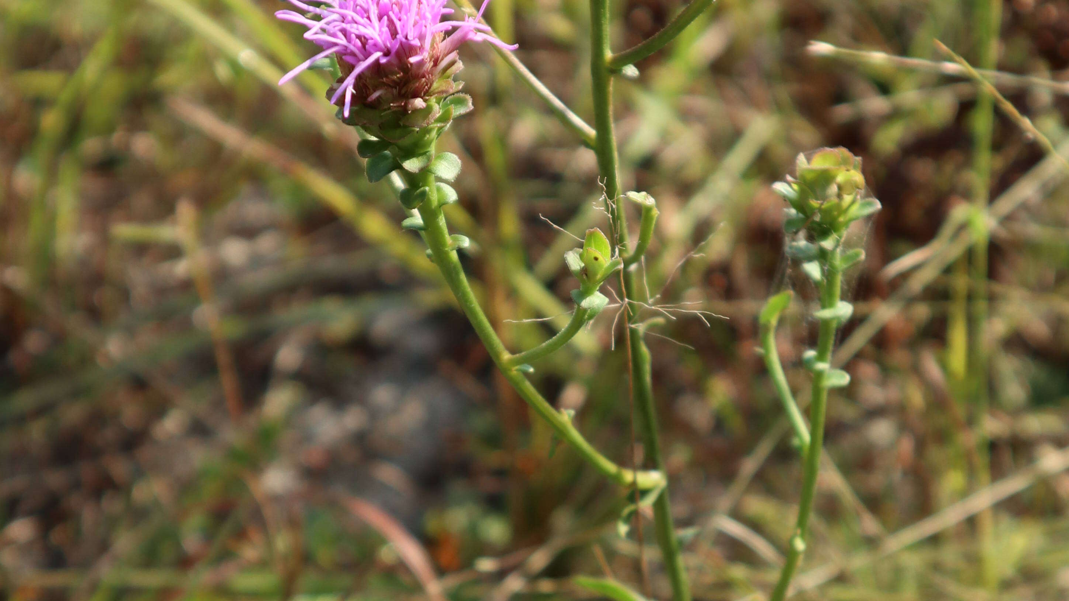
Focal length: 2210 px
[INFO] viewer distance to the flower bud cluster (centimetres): 34.5
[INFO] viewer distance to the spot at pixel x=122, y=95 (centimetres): 64.4
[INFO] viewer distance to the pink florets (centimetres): 33.3
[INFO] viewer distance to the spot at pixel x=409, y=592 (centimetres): 54.7
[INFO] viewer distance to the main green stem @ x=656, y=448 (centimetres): 37.0
